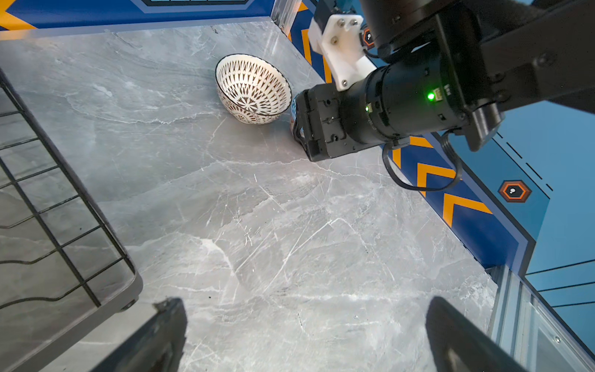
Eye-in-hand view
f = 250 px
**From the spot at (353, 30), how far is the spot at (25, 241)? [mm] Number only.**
353

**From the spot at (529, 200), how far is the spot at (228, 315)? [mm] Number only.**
528

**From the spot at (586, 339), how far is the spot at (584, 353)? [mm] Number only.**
28

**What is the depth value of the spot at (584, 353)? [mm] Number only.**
476

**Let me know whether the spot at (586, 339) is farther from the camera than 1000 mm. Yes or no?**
No.

